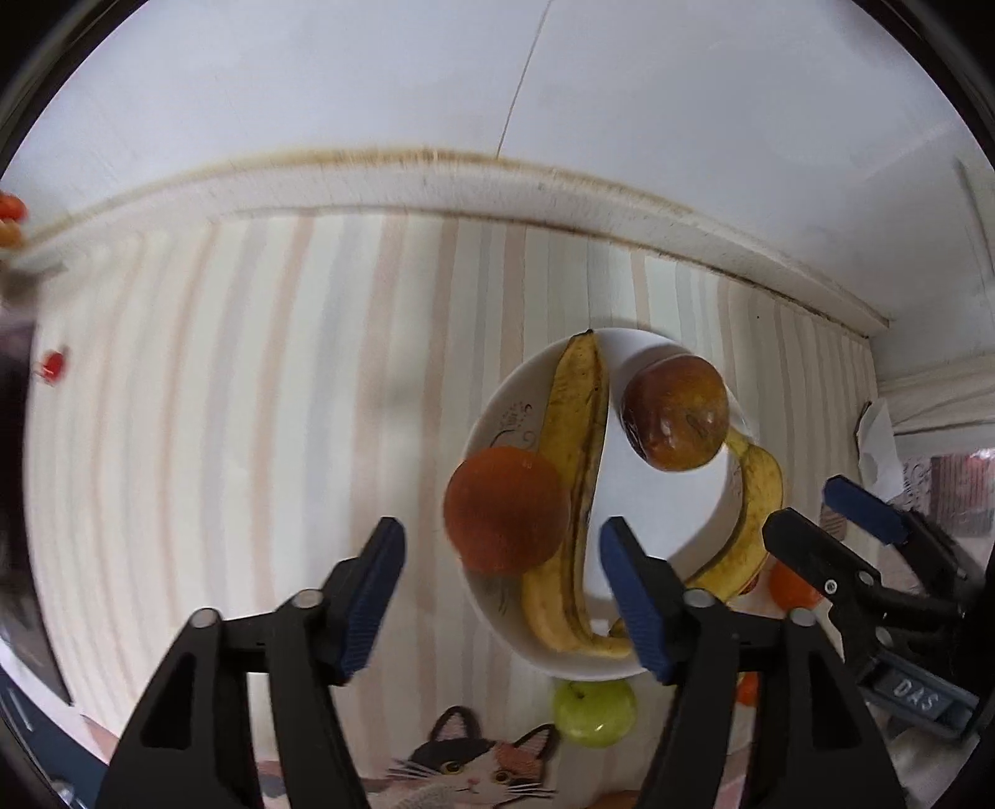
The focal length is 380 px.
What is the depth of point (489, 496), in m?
0.15
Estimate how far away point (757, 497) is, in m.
0.20
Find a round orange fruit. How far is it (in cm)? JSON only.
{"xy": [505, 511], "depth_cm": 14.9}
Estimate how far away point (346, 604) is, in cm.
7.3
